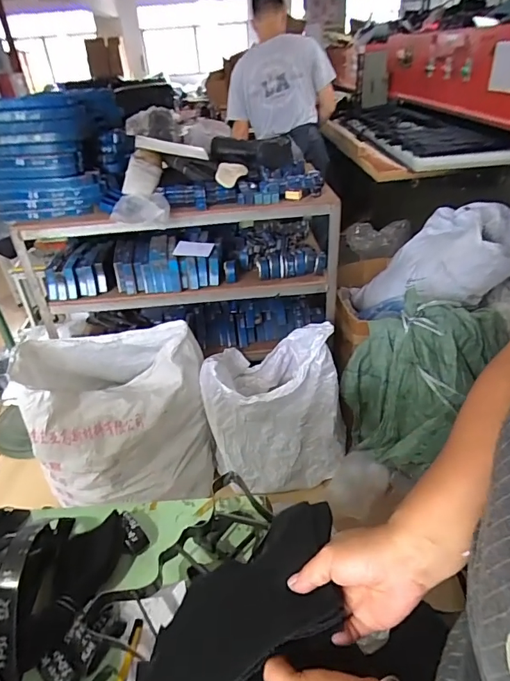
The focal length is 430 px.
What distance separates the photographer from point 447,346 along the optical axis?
1410mm

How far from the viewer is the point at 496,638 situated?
0.213m

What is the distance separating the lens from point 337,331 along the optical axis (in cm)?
170.0

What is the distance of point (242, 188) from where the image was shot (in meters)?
1.420

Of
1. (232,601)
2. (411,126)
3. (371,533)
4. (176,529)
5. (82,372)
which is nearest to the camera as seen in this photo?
(371,533)

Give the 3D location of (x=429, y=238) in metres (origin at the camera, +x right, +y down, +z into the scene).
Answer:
(0.720, -0.421, 1.770)

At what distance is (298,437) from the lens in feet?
5.324

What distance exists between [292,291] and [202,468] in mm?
760

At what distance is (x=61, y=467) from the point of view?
55.16 inches

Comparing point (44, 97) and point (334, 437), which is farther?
point (334, 437)

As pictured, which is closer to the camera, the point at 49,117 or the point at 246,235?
the point at 49,117

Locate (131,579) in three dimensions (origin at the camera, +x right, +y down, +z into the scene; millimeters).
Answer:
(-198, 383, 689)

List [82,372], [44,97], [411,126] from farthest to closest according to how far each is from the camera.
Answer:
[411,126], [82,372], [44,97]

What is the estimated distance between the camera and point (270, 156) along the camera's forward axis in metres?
1.609

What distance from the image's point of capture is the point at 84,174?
4.341ft

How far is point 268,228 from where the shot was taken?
1.903 m

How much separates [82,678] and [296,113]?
94.03 inches

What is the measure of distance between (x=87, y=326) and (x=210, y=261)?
2.451 ft

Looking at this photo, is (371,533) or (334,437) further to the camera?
(334,437)

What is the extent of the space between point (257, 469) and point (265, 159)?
1.149m

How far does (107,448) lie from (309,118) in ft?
6.398

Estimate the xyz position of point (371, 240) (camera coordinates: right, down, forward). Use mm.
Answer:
(747, -636, 2743)
